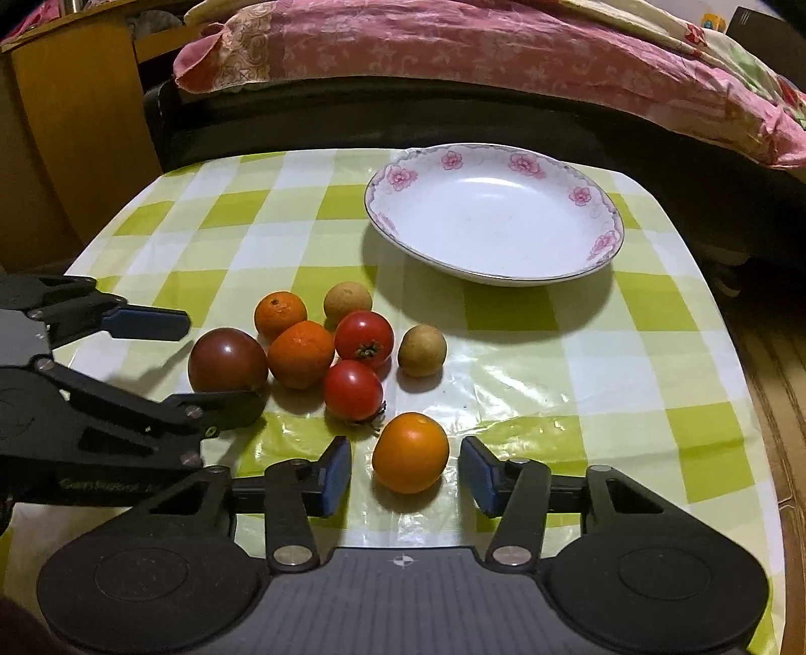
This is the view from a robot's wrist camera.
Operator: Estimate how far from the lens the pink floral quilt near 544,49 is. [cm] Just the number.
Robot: 26.2
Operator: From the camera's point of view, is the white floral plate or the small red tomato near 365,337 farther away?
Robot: white floral plate
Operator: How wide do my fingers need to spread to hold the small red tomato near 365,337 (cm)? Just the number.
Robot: 2.8
